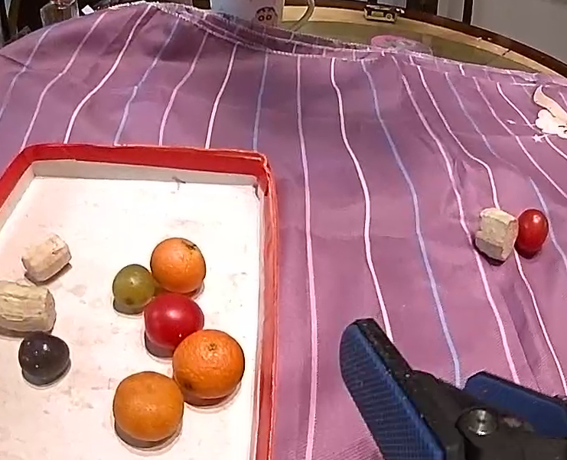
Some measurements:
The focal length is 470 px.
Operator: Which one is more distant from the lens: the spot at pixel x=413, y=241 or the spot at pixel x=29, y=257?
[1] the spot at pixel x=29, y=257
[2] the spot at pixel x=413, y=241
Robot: 2
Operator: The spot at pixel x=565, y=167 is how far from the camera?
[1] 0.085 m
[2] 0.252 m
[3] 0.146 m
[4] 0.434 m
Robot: 4
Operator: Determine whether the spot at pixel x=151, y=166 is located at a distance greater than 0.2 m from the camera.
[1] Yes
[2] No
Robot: 1
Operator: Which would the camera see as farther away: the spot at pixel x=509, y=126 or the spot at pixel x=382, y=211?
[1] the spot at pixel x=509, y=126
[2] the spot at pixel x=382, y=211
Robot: 1
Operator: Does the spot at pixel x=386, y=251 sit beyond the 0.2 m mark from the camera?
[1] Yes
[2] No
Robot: 1
